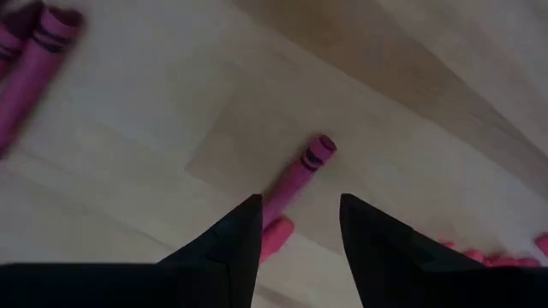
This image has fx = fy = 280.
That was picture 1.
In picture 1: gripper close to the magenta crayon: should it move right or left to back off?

right

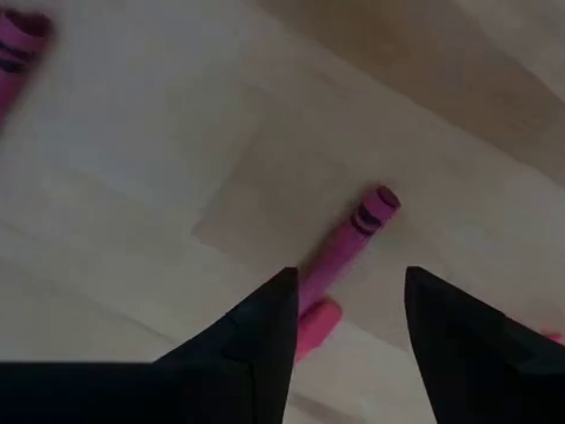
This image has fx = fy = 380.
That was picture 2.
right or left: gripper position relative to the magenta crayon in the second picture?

right

